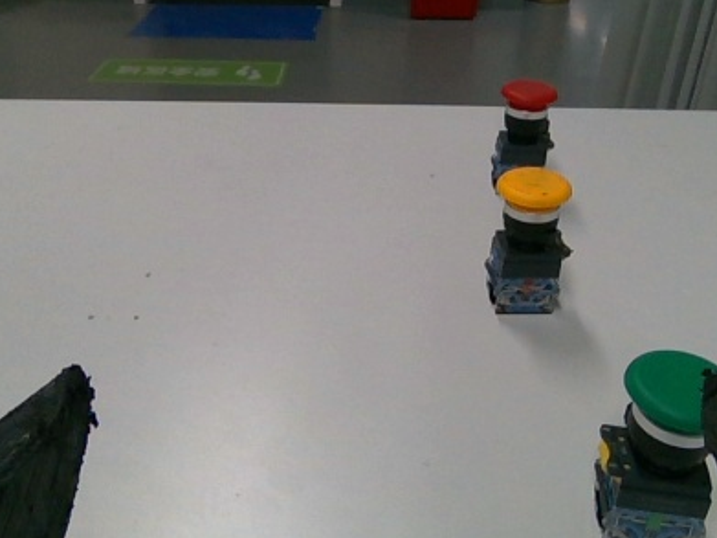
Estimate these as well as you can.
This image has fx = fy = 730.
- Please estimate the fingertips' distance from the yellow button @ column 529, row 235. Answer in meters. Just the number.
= 0.287
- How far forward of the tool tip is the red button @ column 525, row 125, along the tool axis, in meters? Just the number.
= 0.384
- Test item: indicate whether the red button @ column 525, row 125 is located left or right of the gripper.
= right
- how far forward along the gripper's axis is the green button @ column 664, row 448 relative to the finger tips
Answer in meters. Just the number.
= 0.094
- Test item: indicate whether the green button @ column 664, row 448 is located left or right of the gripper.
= right
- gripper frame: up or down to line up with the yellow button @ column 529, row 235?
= down
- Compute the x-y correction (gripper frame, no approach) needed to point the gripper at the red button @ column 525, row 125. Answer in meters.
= right: 0.126 and down: 0.117
